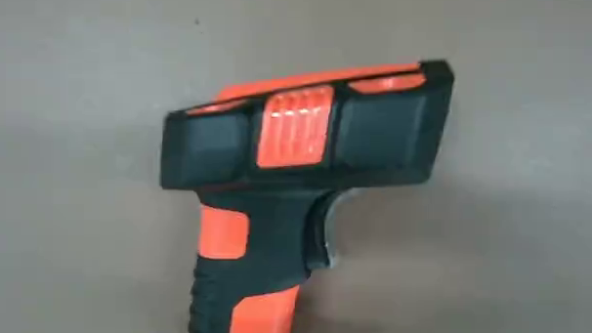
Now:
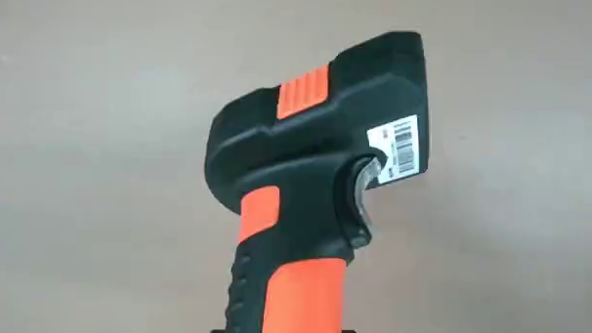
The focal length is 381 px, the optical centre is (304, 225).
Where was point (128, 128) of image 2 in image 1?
[72, 24]
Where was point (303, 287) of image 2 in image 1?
moved
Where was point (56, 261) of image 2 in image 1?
out of view
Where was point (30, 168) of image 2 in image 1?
out of view
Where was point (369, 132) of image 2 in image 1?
moved
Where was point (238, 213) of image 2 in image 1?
moved
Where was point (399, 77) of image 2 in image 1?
moved
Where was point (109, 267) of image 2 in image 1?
out of view
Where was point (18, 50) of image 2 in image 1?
out of view
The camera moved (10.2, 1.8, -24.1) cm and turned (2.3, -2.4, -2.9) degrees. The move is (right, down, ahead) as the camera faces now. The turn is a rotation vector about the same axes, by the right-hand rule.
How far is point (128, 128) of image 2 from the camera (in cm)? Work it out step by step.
Match in image 1: (72, 24)
Lens distortion: small
Without the rotation = (72, 24) rotated by (-2.3, 2.4, 2.9) degrees = (107, 37)
Shift in y = 37 - 128 = -91 px
Pixels from centre = 37 - 225 = -188 px
Depth = (focal length * move down - pixels from centre * move ahead) / shift = (381 * 1.8 - (-188) * (-24.1)) / (-91) = (685.8 - 4530.8) / (-91) = -3845 / (-91) = 42.3 cm
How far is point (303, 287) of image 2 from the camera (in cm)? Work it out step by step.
Match in image 1: it moved, so can't triangulate
Depth: about 12.6 cm
